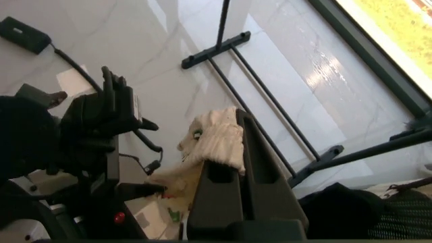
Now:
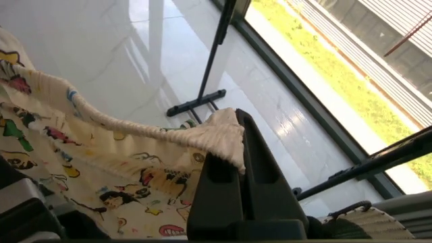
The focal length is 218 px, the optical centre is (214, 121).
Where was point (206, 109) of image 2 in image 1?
[227, 58]
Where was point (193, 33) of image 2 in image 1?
out of view
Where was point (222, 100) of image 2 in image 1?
[246, 45]
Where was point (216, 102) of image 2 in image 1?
[239, 48]
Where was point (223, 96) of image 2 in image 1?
[247, 39]
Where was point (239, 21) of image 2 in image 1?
out of view
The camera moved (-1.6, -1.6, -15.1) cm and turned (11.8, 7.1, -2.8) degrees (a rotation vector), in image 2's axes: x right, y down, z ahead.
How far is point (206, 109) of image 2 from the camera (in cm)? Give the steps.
Match in image 1: (227, 58)
Lens distortion: small
Without the rotation = (227, 58) rotated by (-11.8, -7.1, 2.8) degrees = (202, 105)
Disparity in x = 202 - 206 = -4 px, too small to triangulate
Depth by eye ≈ 112.3 cm
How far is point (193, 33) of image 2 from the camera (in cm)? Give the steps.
Match in image 1: out of view, so can't triangulate
Depth by eye ≈ 136.7 cm
